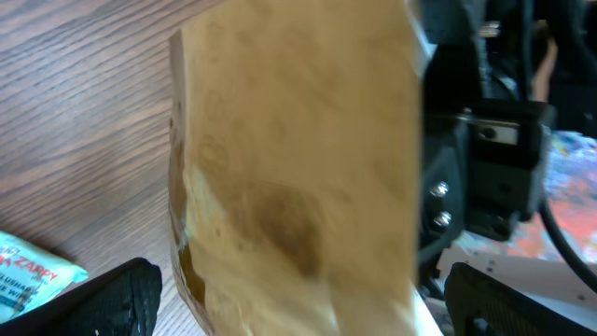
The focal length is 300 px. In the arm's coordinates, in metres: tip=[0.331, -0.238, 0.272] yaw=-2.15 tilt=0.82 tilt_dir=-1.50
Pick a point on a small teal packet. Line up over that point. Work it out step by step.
Small teal packet: at (38, 273)
Where the gripper would land: (120, 199)
Error right in the image ~ -0.063 m
Error up in the image ~ -0.055 m
Image right, in the arm's axes = (cos(yaw), sin(yaw)) = (cos(-2.15), sin(-2.15)) = (-0.547, -0.837)
Image up, in the arm's axes = (-sin(yaw), cos(yaw)) = (0.837, -0.547)
Move = error right * image right + error up * image up = -0.063 * (-0.547, -0.837) + (-0.055) * (0.837, -0.547) = (-0.012, 0.083) m
New position = tip + move = (0.331, -0.238) + (-0.012, 0.083) = (0.319, -0.155) m
Distance to move = sqrt((-0.012)**2 + 0.083**2) = 0.084 m
Lined up to begin with (within 0.02 m)? 0.084 >= 0.02, so no
